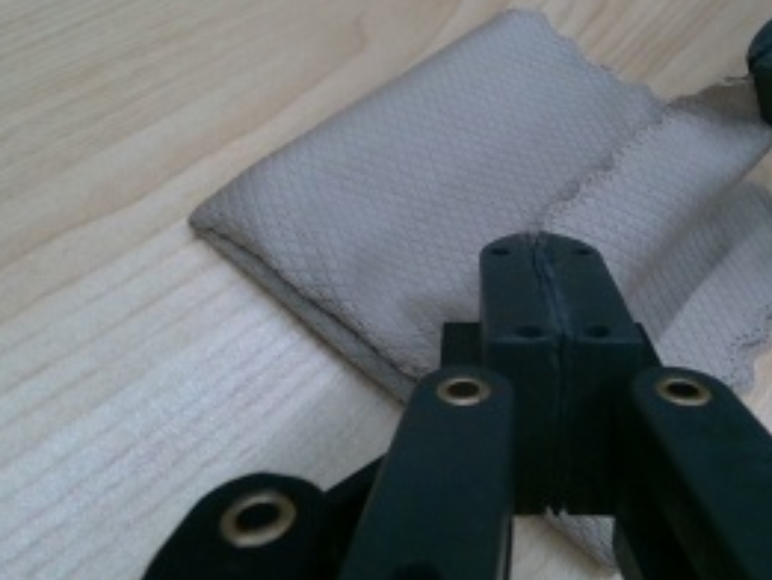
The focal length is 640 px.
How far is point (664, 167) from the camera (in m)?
0.156
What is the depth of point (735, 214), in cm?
18.6
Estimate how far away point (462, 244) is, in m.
0.158
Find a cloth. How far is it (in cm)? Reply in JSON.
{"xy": [507, 143], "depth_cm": 17.7}
